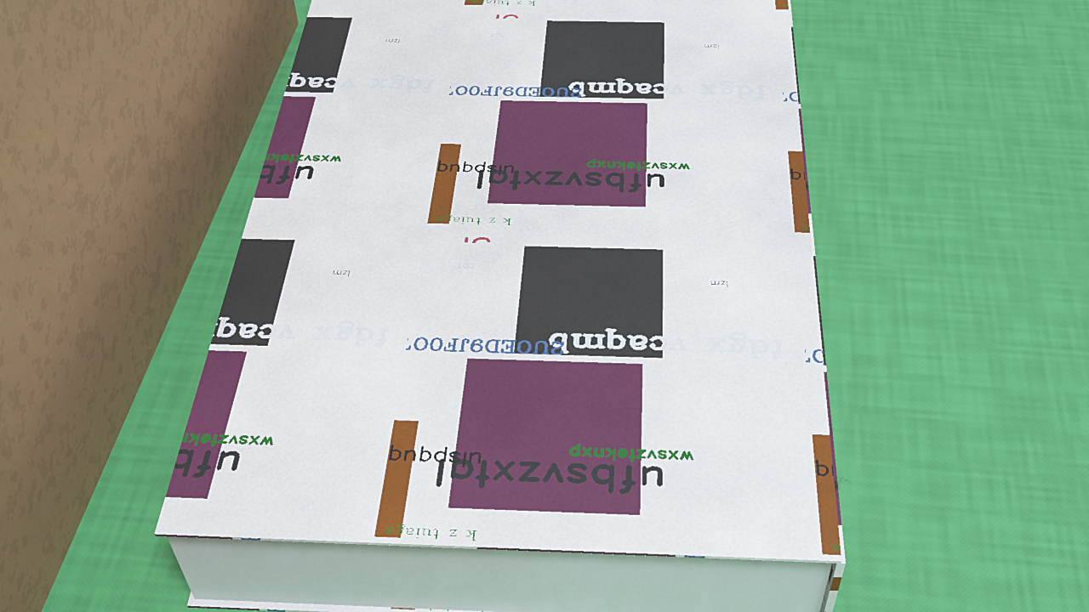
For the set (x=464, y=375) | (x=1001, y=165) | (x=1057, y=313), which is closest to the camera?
(x=464, y=375)

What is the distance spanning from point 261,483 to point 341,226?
9.0 centimetres

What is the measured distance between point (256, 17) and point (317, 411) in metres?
0.183

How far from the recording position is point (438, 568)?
13.06 inches

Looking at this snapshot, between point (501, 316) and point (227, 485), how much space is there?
0.086m

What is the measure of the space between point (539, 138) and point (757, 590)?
0.158m

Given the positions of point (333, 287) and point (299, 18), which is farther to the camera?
point (299, 18)

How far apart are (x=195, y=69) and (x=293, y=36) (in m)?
0.096

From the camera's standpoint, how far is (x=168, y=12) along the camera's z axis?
0.396 metres

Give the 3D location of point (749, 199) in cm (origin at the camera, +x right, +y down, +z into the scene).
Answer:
(6.0, -3.1, 39.5)

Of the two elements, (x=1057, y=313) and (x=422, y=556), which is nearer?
(x=422, y=556)

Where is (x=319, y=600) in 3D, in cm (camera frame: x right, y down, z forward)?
(-5.8, 7.6, 34.8)

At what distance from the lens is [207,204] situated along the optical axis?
1.445ft

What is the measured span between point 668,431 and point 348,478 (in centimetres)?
8.1

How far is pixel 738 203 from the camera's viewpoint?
0.394 m

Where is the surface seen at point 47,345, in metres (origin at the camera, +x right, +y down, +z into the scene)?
(-0.126, 0.010, 0.341)

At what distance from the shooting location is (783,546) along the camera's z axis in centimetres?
31.7

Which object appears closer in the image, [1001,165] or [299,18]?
[1001,165]

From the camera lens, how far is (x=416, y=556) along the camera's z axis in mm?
328

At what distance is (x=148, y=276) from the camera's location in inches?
15.72

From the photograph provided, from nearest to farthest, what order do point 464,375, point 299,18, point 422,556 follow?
1. point 422,556
2. point 464,375
3. point 299,18

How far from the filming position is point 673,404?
1.134 ft

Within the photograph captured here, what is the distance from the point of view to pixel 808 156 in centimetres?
45.9
